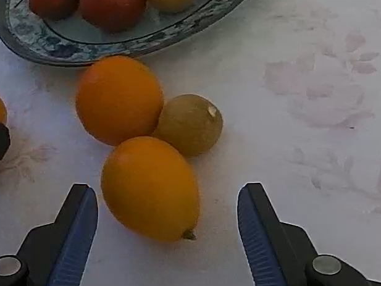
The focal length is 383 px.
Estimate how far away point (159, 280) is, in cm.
12.7
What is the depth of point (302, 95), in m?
0.155
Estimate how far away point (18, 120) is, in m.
0.185
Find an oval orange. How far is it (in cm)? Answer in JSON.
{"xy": [149, 188], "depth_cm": 12.1}
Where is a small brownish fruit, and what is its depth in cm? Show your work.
Position in the image: (189, 124)
Opposite edges: (163, 106), (217, 142)
Apparent size = √((217 - 163)² + (142 - 106)²) = 65 px
Real size ≈ 2.4 cm
Distance = focal length × real size / apparent size = 383 × 2.4 / 65 = 14.1 cm
